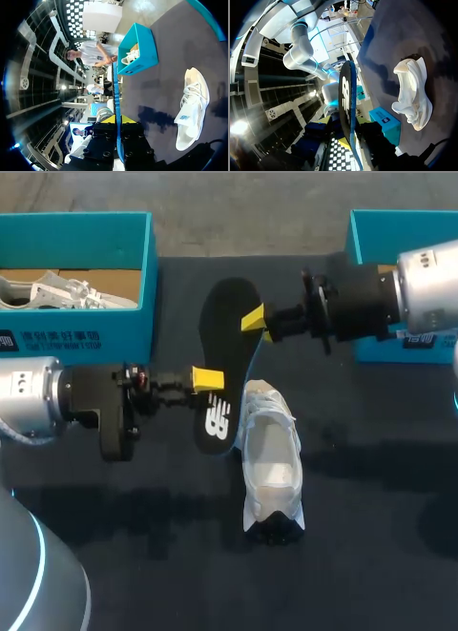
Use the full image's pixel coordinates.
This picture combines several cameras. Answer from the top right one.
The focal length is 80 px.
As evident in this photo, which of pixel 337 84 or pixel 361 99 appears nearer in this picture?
pixel 337 84

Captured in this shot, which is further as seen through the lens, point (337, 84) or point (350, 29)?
point (350, 29)

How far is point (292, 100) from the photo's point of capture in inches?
177.44

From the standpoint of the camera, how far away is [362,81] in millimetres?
1530

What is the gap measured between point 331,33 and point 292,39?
3.215 metres

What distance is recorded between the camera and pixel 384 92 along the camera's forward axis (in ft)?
1.701

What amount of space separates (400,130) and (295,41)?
0.870m

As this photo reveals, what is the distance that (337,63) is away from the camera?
402.2 centimetres

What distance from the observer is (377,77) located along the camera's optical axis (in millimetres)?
565

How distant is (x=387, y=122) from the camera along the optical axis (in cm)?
42.8

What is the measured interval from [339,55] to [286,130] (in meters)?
5.587

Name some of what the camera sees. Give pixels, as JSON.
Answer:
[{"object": "shoe", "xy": [412, 94]}, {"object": "insole", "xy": [346, 92]}]

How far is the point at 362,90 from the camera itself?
157.3 centimetres

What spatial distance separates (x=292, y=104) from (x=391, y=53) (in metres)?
5.770

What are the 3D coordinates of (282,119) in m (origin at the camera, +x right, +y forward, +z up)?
(-3.537, 3.003, -1.872)

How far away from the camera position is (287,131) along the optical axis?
2882 mm

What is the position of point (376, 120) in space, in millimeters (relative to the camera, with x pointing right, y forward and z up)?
(263, 523, -264)
